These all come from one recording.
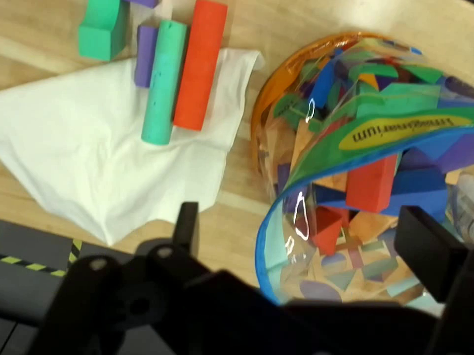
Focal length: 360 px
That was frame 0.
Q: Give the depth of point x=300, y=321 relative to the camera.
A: 7.8 centimeters.
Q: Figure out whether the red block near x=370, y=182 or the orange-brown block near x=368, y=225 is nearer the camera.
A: The red block.
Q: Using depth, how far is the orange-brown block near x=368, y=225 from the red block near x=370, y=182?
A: 13.2 centimeters.
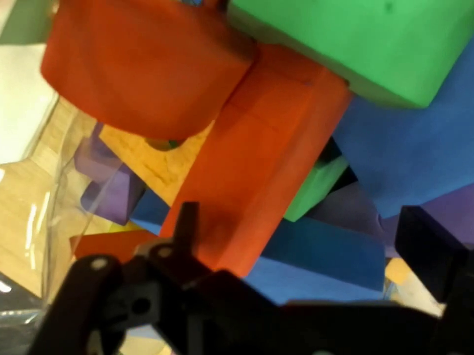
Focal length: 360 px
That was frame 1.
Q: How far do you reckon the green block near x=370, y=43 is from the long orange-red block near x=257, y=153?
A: 5.5 centimeters.
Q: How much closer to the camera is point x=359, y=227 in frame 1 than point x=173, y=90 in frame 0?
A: 22.4 centimeters.
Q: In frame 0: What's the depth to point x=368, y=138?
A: 28.4 centimeters.
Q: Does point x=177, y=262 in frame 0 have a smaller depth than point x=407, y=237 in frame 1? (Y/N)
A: Y.
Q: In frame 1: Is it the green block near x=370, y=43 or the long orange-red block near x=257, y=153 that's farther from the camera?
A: The long orange-red block.
